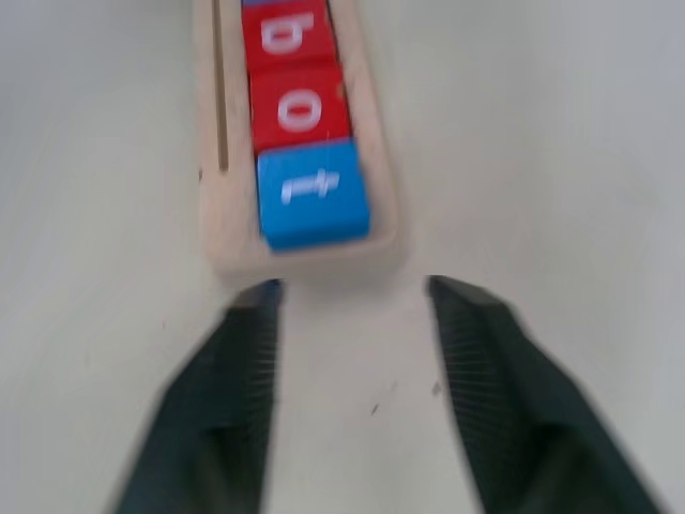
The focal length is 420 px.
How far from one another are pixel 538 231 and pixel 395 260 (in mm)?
47

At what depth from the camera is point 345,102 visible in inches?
5.29

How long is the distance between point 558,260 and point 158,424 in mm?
119

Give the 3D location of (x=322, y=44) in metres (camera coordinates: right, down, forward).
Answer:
(-0.005, -0.070, 0.139)

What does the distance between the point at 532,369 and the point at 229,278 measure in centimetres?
8.8

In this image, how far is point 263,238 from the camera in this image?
122 mm

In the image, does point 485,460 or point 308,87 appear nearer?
point 485,460

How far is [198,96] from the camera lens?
14.4cm

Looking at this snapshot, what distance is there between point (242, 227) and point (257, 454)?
72 millimetres

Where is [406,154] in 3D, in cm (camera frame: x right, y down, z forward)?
(2.3, -3.4, 14.0)

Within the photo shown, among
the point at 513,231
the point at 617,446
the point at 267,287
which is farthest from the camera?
the point at 513,231

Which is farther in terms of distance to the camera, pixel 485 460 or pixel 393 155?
pixel 393 155

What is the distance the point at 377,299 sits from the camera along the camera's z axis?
123mm

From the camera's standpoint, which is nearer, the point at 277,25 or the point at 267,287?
the point at 267,287

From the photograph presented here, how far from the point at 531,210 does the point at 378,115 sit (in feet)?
0.19

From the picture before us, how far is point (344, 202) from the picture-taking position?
4.60 inches

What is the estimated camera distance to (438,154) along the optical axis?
0.14 m

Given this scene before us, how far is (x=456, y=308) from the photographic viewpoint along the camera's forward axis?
8.3 cm

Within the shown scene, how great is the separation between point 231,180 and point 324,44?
0.182 ft

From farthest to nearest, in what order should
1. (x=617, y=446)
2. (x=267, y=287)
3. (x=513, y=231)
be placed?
1. (x=513, y=231)
2. (x=267, y=287)
3. (x=617, y=446)

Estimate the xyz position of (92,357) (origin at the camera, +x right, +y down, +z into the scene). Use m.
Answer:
(-0.073, 0.030, 0.125)

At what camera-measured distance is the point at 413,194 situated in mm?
135

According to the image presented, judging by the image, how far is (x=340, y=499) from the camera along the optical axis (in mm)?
98
